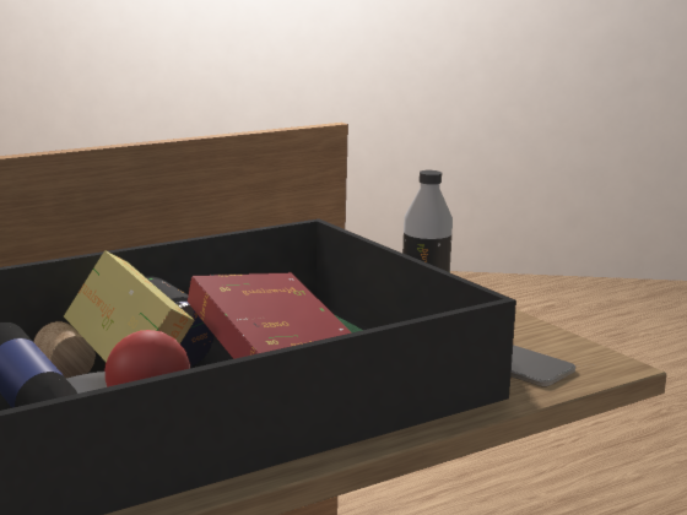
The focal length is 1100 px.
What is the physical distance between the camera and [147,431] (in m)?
1.002

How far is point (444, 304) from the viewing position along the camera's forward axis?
52.27 inches

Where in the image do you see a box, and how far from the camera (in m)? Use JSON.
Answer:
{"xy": [123, 307], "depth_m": 1.235}

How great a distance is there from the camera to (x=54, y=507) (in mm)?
966

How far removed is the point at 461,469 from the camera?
8.163ft

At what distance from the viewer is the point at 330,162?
186.1 cm

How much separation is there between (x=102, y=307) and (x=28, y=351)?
0.137 m

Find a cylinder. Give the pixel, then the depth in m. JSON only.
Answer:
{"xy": [65, 348], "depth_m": 1.256}

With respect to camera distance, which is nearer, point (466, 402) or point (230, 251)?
point (466, 402)

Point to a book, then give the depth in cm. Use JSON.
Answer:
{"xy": [260, 312], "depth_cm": 120.6}

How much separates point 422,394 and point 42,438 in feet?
1.394

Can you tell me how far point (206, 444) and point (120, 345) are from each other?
5.05 inches

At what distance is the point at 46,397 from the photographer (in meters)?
1.081

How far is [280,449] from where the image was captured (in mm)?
1097

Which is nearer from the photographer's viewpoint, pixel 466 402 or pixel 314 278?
pixel 466 402

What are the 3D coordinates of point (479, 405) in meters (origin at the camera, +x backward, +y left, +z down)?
(-1.245, -0.152, 0.166)

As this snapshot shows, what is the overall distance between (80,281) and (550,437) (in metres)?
1.593

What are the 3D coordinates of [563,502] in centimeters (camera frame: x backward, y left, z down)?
(-236.1, -46.8, 52.0)

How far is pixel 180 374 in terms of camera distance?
1.008 meters
